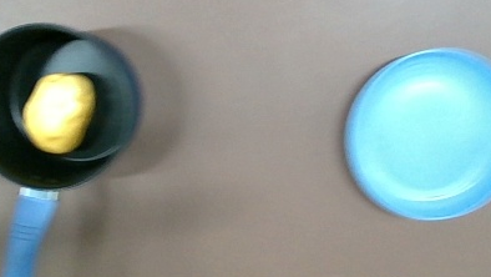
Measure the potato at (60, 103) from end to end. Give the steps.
Actual size ~ 9.1 cm
Endpoints: (43, 150), (72, 73)
Size in pixels = sqrt((72 - 43)**2 + (150 - 73)**2) = 82 px
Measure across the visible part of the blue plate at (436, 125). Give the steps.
Actual size ~ 19.8 cm
Endpoints: (436, 49), (436, 218)
Size in pixels = 218 - 49 = 169 px
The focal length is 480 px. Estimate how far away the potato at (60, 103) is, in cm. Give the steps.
Distance from the camera = focal length * actual size / size in pixels = 480 * 9.1 / 82 = 53.3 cm
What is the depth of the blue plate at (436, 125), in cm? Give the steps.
Distance from the camera = focal length * actual size / size in pixels = 480 * 19.8 / 169 = 56.2 cm
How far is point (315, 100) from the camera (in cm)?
56.7
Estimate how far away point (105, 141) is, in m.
0.555
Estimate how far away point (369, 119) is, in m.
0.559
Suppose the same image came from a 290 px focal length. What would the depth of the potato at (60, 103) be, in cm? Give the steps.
Distance from the camera = focal length * actual size / size in pixels = 290 * 9.1 / 82 = 32.2 cm
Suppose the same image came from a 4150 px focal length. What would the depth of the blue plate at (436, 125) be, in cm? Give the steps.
Distance from the camera = focal length * actual size / size in pixels = 4150 * 19.8 / 169 = 486.2 cm
